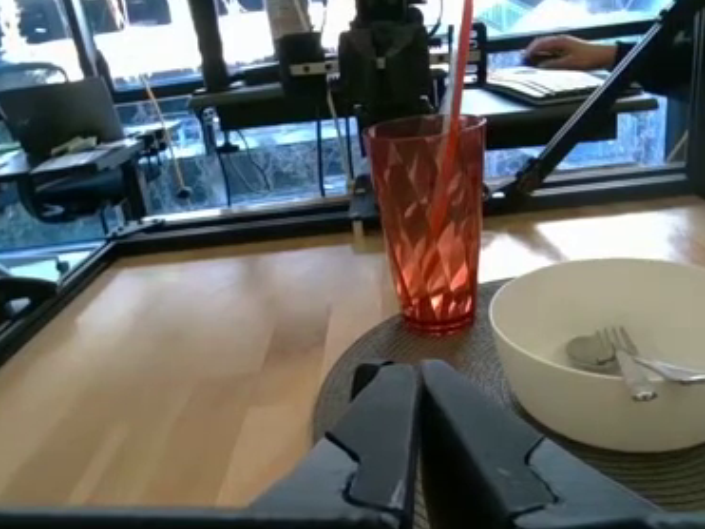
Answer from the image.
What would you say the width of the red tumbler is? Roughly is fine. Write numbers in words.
three inches
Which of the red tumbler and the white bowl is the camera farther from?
the red tumbler
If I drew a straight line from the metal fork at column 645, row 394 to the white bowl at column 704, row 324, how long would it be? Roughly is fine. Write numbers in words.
five inches
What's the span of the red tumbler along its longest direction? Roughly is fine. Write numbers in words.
seven inches
